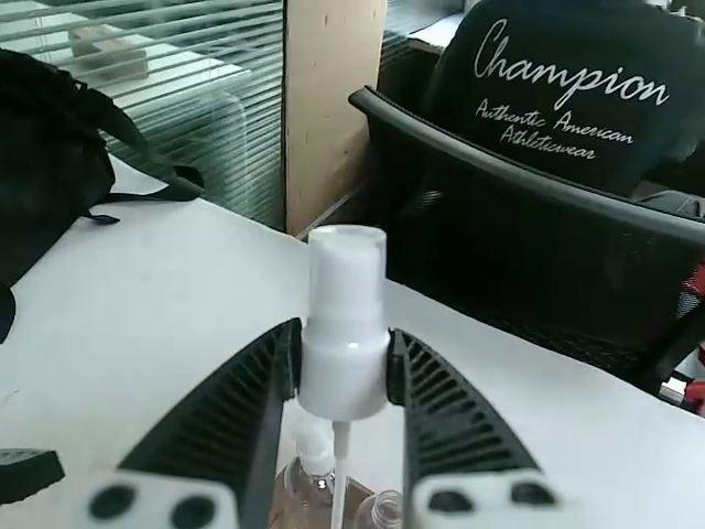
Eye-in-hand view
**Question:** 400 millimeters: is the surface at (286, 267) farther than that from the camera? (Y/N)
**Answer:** Y

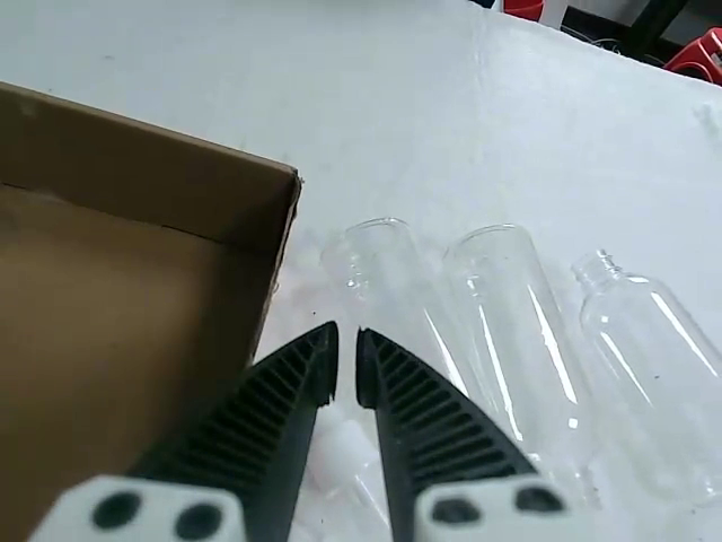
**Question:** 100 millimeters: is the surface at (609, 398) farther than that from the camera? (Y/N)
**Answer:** Y

